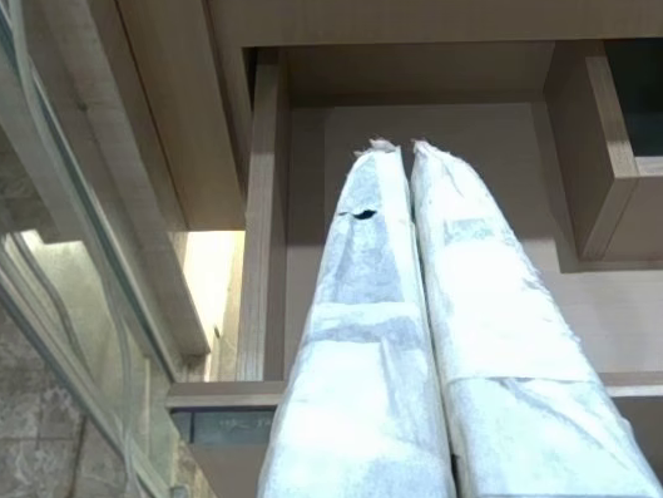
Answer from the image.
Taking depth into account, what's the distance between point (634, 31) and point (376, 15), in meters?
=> 0.189 m
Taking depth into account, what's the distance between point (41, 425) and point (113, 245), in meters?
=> 0.324 m
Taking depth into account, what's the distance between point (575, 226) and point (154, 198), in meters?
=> 0.361 m
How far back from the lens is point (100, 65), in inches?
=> 20.8 in
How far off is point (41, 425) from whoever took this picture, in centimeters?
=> 86.4 cm
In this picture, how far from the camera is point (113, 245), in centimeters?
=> 63.9 cm
